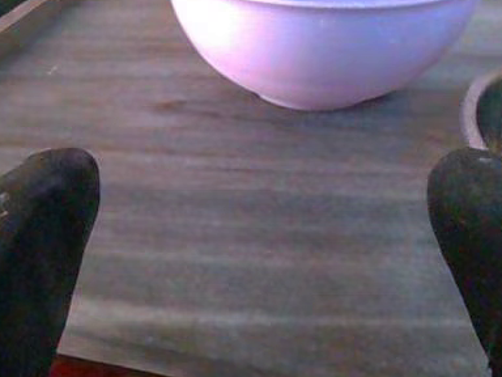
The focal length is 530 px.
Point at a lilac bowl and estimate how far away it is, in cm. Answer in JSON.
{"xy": [320, 13], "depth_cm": 17.3}
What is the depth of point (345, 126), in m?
0.226
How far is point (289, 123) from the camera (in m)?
0.229
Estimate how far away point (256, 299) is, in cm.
15.3
